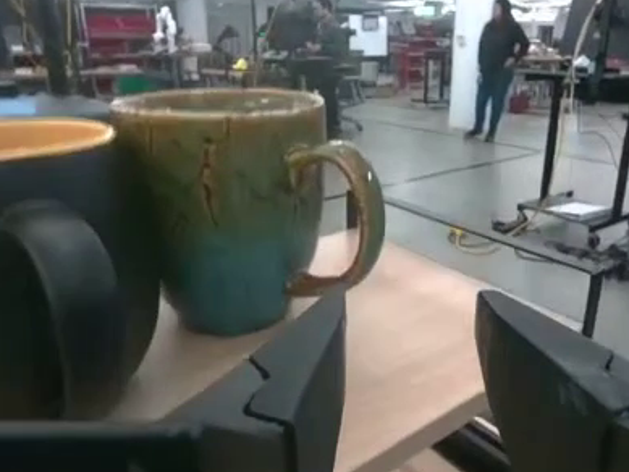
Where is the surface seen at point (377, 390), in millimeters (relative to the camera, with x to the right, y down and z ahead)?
(28, 66, 227)

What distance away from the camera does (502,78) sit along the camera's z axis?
4.819m

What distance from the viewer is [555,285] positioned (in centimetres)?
260.4

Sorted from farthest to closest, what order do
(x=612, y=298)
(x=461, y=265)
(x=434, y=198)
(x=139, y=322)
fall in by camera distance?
(x=434, y=198) → (x=461, y=265) → (x=612, y=298) → (x=139, y=322)

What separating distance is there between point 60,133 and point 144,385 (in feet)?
0.370

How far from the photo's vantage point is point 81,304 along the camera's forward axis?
0.150 metres

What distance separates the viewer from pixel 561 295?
2505 millimetres

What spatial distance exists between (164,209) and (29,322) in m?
0.077

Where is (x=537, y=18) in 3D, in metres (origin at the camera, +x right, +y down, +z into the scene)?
(2.122, -2.068, 4.743)

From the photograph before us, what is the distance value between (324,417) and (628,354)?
7.665 feet

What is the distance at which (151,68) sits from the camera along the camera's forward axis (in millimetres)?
5408

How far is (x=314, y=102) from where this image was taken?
0.846 ft

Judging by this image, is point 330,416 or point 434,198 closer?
point 330,416

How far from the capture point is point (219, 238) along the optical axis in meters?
0.238

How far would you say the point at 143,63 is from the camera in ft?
17.739

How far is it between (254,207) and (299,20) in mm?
4831

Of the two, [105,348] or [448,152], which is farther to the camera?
[448,152]

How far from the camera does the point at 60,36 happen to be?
1.494 metres

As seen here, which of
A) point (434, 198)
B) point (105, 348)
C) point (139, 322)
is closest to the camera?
point (105, 348)

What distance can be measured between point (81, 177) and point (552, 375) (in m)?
0.156

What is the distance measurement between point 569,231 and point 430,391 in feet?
11.120

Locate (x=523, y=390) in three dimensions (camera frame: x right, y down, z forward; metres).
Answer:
(0.033, 0.024, 0.081)

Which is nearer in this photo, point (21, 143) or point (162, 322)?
point (21, 143)
